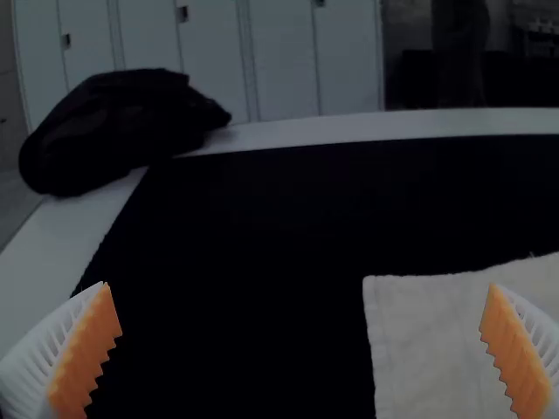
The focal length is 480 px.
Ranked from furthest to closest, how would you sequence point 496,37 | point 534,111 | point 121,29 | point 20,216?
point 496,37 → point 121,29 → point 20,216 → point 534,111

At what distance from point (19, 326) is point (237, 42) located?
125.53 inches

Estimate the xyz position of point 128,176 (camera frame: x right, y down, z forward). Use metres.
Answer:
(-0.331, -0.078, 0.851)

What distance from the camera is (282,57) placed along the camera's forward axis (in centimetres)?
337.8

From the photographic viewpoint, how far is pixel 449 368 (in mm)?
354

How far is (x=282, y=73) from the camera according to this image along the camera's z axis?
11.289 ft

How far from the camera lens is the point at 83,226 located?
2.218 feet

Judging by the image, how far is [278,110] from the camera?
3580 millimetres

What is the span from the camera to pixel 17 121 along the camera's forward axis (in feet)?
11.348

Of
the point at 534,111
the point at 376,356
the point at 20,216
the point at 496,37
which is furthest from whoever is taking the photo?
the point at 496,37

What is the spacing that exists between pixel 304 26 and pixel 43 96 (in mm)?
2249

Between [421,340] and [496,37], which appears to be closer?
[421,340]

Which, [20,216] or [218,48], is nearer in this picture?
[20,216]

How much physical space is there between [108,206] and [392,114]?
2.205 feet

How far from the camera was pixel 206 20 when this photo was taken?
10.506ft

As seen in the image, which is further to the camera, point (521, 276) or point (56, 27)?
point (56, 27)

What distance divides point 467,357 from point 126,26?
356.0 centimetres

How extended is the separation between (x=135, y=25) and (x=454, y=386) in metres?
3.545

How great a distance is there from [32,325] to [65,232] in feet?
0.788

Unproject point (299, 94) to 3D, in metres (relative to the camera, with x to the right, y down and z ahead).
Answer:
(-0.043, -0.928, 3.532)

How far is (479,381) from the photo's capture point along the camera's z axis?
33.4 cm

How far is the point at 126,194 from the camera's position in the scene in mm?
776

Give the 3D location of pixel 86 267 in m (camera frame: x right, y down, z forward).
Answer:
(-0.270, 0.061, 0.539)
